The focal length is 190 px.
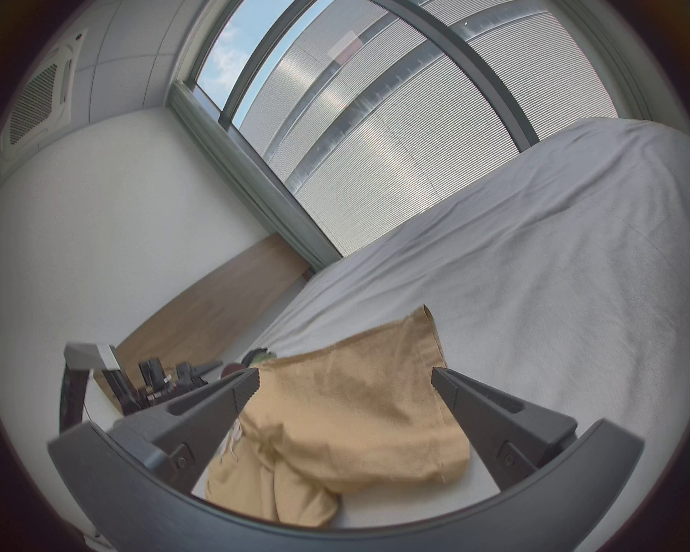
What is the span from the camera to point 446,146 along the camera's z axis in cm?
79.4

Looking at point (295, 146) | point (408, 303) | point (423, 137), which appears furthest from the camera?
point (295, 146)

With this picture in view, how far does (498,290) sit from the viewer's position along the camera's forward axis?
0.660 feet

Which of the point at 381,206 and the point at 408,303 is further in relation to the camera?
the point at 381,206

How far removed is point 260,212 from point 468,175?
143.7 centimetres

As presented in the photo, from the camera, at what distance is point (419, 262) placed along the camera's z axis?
0.43 m

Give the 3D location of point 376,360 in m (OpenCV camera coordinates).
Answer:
(0.048, 0.126, 0.262)

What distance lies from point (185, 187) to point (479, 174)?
6.363ft

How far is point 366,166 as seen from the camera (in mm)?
1019

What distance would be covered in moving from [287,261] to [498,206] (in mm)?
1293

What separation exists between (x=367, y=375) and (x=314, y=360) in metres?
0.17

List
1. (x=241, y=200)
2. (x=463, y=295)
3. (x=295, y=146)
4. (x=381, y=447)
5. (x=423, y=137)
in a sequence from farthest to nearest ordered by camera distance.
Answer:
1. (x=241, y=200)
2. (x=295, y=146)
3. (x=423, y=137)
4. (x=463, y=295)
5. (x=381, y=447)

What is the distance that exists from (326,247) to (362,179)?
1.729 feet

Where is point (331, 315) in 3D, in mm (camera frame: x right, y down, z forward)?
(-38, 115, 541)

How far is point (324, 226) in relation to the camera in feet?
4.47

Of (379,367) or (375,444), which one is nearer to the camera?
(375,444)

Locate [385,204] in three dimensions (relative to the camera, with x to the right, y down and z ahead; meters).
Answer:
(0.256, -0.442, 1.100)

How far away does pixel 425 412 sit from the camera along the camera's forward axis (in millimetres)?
150

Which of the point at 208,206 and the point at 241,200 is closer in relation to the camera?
the point at 208,206

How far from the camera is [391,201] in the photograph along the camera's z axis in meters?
1.07

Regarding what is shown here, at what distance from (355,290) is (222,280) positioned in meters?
0.88

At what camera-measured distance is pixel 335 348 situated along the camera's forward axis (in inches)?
14.54

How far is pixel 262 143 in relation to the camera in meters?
1.19
